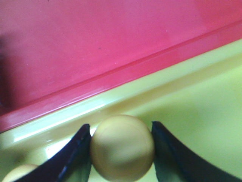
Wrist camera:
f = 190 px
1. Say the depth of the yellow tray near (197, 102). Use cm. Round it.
19 centimetres
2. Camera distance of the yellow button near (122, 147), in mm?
99 millimetres
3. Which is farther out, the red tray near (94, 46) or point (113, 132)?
the red tray near (94, 46)
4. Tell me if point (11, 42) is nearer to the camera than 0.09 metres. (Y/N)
N
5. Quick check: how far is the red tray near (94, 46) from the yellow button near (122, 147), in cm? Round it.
14 centimetres
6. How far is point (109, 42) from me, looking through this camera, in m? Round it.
0.21 metres
